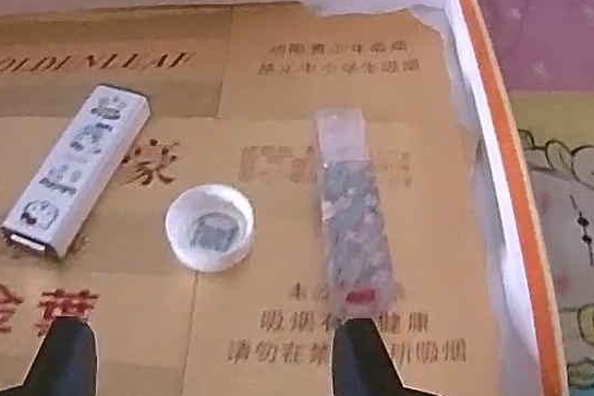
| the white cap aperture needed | 31 mm |
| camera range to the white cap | 237 mm |
